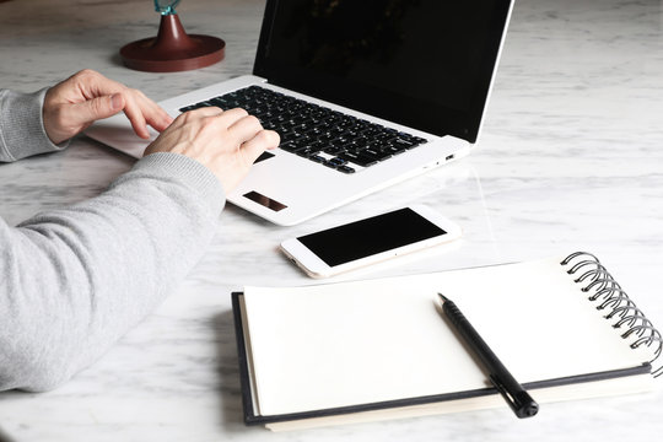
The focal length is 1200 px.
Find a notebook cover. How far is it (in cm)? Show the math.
Position in the image: (391, 403)
Edge pixels: (240, 381), (648, 370)
Size in pixels = √((648 - 240)² + (381 - 370)²) = 408 px
True size ≈ 26.5 cm
Distance = focal length · true size / size in pixels = 1200 · 26.5 / 408 = 77.9 cm
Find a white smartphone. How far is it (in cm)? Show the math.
Position in the image: (370, 241)
Edge pixels: (290, 258), (453, 222)
Size in pixels = √((453 - 290)² + (258 - 222)²) = 167 px
True size ≈ 13.4 cm
Distance = focal length · true size / size in pixels = 1200 · 13.4 / 167 = 96.3 cm
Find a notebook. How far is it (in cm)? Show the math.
Position in the image: (425, 349)
Edge pixels: (241, 360), (657, 330)
Size in pixels = √((657 - 241)² + (360 - 330)²) = 417 px
True size ≈ 28.5 cm
Distance = focal length · true size / size in pixels = 1200 · 28.5 / 417 = 82.0 cm
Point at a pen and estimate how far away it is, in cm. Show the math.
Position in the image: (491, 364)
Edge pixels: (438, 294), (531, 416)
Size in pixels = √((531 - 438)² + (416 - 294)²) = 153 px
True size ≈ 9.9 cm
Distance = focal length · true size / size in pixels = 1200 · 9.9 / 153 = 77.6 cm
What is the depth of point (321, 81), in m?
1.274
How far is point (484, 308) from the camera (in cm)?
84.6
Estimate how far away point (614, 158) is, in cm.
111.5
